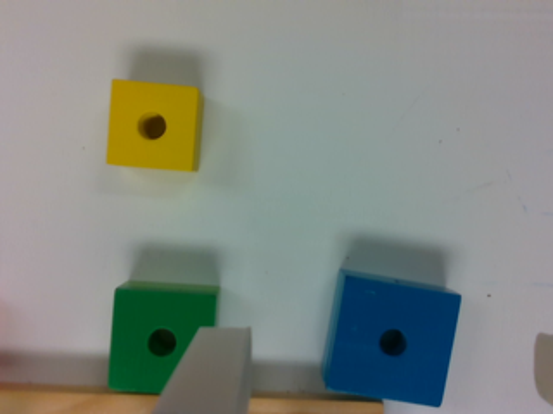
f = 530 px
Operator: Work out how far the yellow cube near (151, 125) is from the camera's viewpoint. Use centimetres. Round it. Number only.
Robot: 32
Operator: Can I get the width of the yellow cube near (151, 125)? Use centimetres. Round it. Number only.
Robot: 5
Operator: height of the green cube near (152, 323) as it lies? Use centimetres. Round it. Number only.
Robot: 3
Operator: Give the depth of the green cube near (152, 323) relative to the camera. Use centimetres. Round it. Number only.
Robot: 31
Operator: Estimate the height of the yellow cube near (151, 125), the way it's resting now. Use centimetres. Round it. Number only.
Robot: 3
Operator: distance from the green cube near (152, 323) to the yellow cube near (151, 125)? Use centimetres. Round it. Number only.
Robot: 12
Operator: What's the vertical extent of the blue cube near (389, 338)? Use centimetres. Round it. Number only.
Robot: 3
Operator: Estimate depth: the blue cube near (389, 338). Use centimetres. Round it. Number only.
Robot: 33
